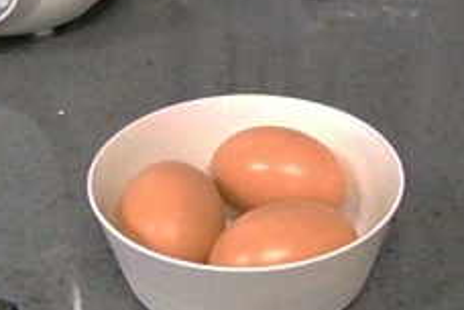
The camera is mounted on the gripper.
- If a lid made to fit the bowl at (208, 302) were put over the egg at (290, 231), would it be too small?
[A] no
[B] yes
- [A]
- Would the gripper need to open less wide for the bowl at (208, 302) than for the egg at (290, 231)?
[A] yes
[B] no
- [B]
